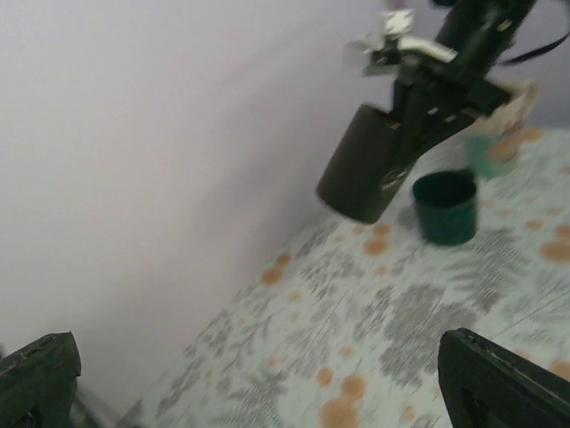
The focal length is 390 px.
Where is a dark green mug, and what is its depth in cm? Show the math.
Position in the image: (444, 191)
Edges: (443, 171), (447, 244)
Apparent size = √((447 - 443)² + (244 - 171)²) = 73 px
Actual size ≈ 11.1 cm
Distance from the camera = focal length · actual size / apparent size = 390 · 11.1 / 73 = 59.3 cm
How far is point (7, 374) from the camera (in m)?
0.071
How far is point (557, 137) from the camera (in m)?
0.665
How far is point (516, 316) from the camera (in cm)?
46.2
